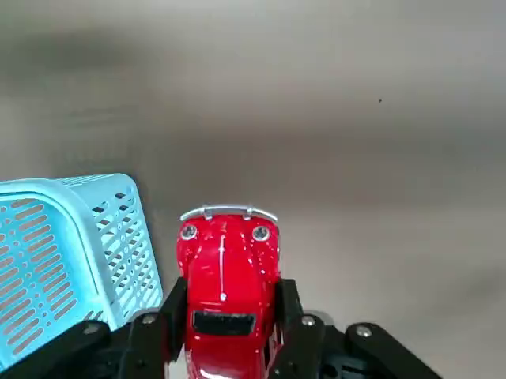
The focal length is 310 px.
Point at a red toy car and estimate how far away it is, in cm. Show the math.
Pixel: (227, 242)
Edge pixels: (187, 292), (273, 291)
Size in the image = √((273 - 187)² + (292 - 291)²) = 86 px
True size ≈ 3.6 cm
Depth = focal length × true size / size in the image = 310 × 3.6 / 86 = 13.0 cm
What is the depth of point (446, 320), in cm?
50.9
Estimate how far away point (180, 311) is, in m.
0.123
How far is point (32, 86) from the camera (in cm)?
47.7
